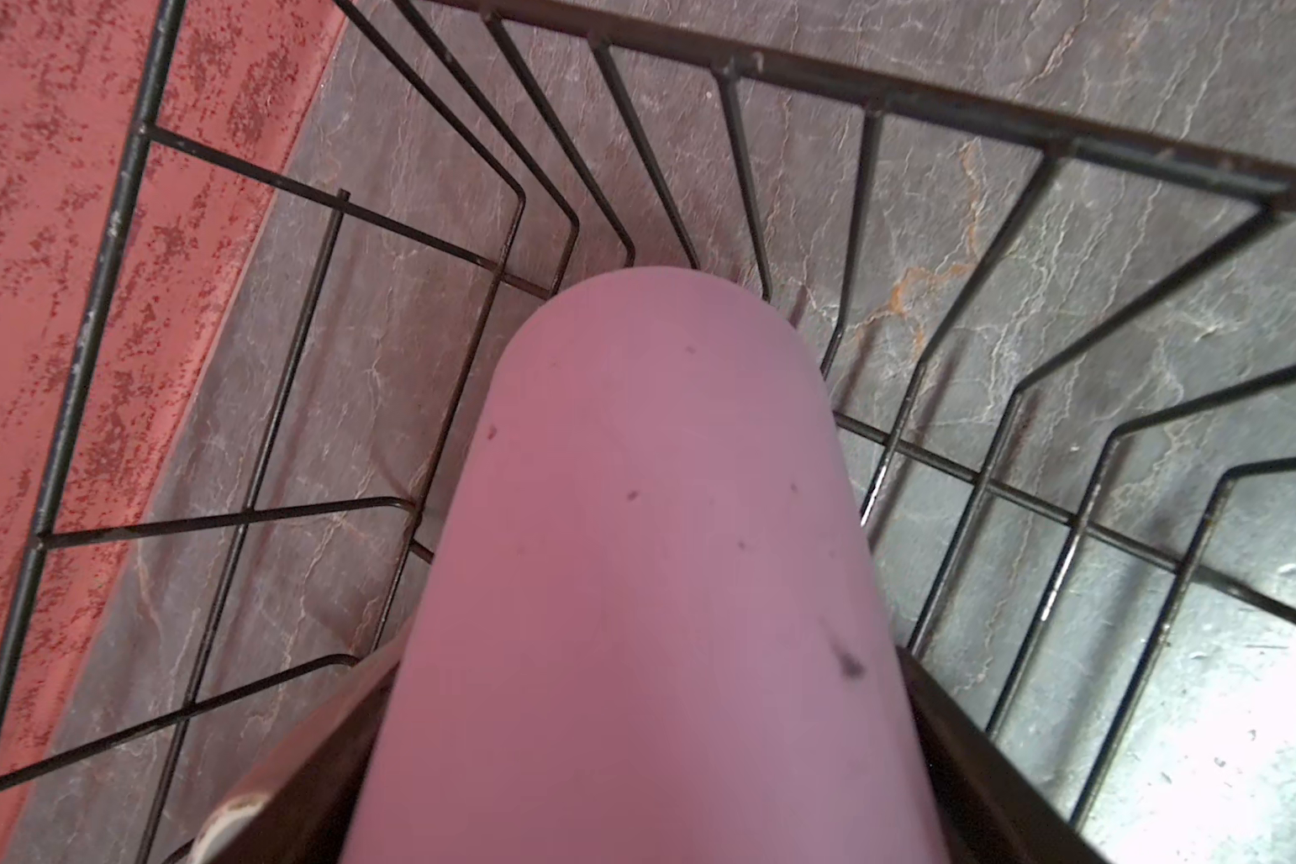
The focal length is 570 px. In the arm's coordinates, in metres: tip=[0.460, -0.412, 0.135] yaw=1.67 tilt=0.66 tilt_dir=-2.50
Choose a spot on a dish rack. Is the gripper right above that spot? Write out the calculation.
Dish rack: at (1285, 194)
Spot straight below the gripper: (649, 680)
Gap right in the picture ≈ 0.083 m
Gap up in the picture ≈ 0.066 m
Picture right, in the arm's axes = (cos(yaw), sin(yaw)) = (cos(1.67), sin(1.67)) = (-0.099, 0.995)
Picture up, in the arm's axes = (-sin(yaw), cos(yaw)) = (-0.995, -0.099)
Move = gap right × picture right + gap up × picture up = 0.083 × (-0.099, 0.995) + 0.066 × (-0.995, -0.099) = (-0.074, 0.076) m
Target = tip + move = (0.460, -0.412) + (-0.074, 0.076) = (0.386, -0.336) m
Length of the move = √((-0.074)² + 0.076²) = 0.106 m
Lined up (within 0.02 m)? 0.106 ≥ 0.02, so no
